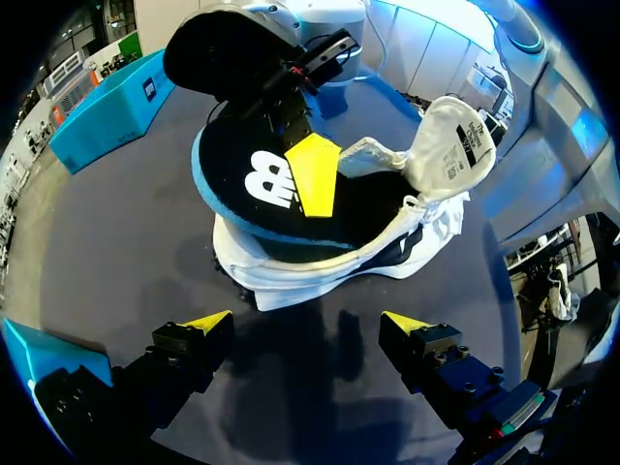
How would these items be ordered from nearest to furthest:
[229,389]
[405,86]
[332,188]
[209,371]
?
1. [209,371]
2. [332,188]
3. [229,389]
4. [405,86]

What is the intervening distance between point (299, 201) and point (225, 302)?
149 millimetres

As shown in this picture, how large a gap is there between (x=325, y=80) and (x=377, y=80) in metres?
0.536

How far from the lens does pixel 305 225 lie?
9.3 centimetres

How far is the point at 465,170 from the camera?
101 millimetres

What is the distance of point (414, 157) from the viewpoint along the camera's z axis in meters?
0.143

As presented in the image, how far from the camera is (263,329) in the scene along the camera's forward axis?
7.15 inches

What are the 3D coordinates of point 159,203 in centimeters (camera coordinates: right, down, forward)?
(-20.6, -4.6, 22.6)

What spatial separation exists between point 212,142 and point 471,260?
0.336 m

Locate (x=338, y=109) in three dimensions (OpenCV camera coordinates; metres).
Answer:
(0.060, -0.252, 0.346)

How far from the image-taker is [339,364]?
173 millimetres

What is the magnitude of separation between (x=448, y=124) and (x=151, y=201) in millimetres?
348

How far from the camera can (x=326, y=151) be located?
9.3 cm

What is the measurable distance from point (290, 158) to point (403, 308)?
0.645ft

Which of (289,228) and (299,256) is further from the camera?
(299,256)

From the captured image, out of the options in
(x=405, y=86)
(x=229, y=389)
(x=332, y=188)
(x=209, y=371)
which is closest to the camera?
(x=209, y=371)

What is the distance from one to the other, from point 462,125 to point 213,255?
0.257 metres

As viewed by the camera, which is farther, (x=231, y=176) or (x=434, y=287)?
(x=434, y=287)

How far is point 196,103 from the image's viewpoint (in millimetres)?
335

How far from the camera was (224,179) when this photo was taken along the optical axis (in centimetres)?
6.9

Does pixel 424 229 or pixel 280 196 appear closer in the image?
pixel 280 196

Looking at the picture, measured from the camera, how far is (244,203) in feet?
0.241

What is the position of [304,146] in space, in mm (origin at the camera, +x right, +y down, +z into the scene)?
(-2, -43, 90)
